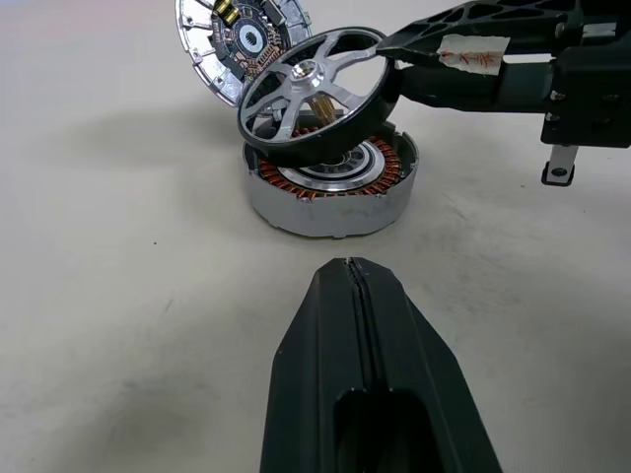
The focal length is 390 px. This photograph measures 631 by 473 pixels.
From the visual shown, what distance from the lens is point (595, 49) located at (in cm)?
12.3

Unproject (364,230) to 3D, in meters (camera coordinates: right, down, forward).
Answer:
(0.024, -0.004, 0.191)

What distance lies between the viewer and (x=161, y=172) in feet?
0.77

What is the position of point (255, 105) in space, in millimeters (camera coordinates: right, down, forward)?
(-31, -68, 200)

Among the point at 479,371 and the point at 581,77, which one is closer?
the point at 581,77

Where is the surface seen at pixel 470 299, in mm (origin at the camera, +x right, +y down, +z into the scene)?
(68, 27, 170)

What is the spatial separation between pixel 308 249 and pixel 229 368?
0.230 ft

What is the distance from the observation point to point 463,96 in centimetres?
15.5

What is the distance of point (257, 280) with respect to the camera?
176 mm

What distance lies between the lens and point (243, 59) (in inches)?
8.64

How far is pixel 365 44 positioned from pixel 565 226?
0.468 ft

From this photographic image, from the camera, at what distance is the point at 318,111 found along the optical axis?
0.19 meters

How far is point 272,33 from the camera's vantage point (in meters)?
0.23

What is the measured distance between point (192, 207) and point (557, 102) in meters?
0.17

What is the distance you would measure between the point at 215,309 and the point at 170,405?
0.04 meters

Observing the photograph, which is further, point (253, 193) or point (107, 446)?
point (253, 193)

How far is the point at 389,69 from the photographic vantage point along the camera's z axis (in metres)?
0.17

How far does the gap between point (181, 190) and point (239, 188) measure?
0.107 ft

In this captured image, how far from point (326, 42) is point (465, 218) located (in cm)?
11.8

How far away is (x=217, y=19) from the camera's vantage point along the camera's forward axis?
0.21m

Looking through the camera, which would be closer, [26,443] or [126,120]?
[26,443]

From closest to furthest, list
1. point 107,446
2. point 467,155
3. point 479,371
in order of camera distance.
point 107,446 → point 479,371 → point 467,155

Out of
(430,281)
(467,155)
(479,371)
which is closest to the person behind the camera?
(479,371)
